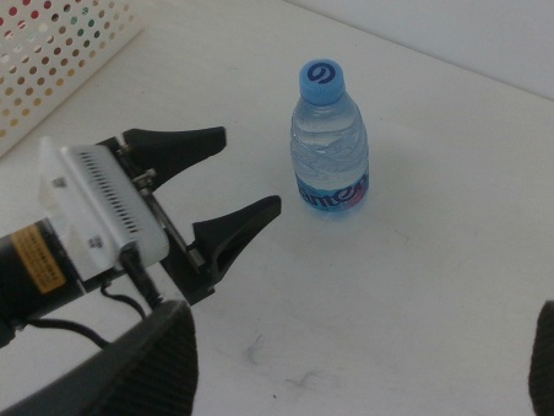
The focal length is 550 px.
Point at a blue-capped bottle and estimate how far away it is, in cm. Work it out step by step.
Location: (330, 140)
Edges: (291, 135), (367, 135)
Size in the image = 367 - 291 = 76 px
True size ≈ 5.9 cm
Distance = focal length × true size / size in the image = 550 × 5.9 / 76 = 42.7 cm
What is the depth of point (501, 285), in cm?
48.0
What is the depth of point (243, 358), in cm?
45.2
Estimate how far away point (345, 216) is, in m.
0.52
